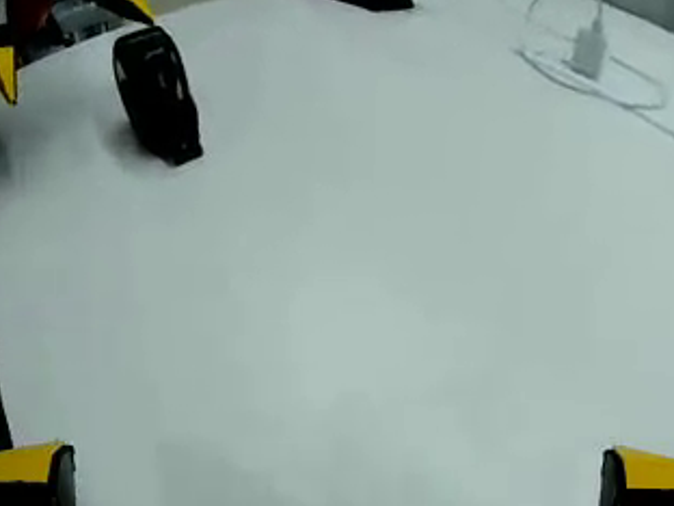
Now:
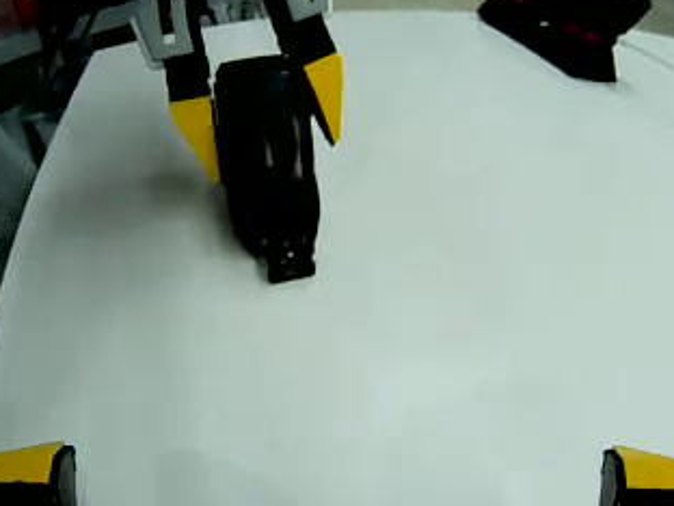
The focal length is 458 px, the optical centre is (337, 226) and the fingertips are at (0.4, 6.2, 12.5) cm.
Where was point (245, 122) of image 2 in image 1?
[142, 67]
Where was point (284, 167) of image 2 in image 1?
[171, 89]
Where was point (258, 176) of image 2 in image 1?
[155, 100]
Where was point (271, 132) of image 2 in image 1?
[161, 65]
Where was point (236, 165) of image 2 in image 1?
[144, 96]
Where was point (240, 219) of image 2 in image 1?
[145, 138]
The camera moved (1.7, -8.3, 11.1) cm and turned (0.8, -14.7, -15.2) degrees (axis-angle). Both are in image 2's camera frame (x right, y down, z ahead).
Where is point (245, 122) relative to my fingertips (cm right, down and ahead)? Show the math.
In image 1: (142, 67)
Lens distortion: too large to triangulate
Estimated depth ≈ 20.2 cm
Right of the camera ≈ -4.2 cm
Down from the camera ≈ -4.7 cm
Offset = (right, down, depth) - fingertips = (-4.2, -4.7, 20.2) - (0.4, 6.2, 12.5) = (-4.6, -10.9, 7.7) cm
Between the fingers? no
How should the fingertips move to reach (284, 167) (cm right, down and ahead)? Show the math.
In image 1: (171, 89)
Lens distortion: too large to triangulate
Estimated depth ≈ 21.1 cm
Right of the camera = (x - centre x) × depth / focal length = (284 - 337) × 21.1 / 458 = -2.4 cm
Down from the camera = (y - centre y) × depth / focal length = (167 - 226) × 21.1 / 458 = -2.7 cm
Offset = (right, down, depth) - fingertips = (-2.4, -2.7, 21.1) - (0.4, 6.2, 12.5) = (-2.8, -8.9, 8.6) cm
Between the fingers? no
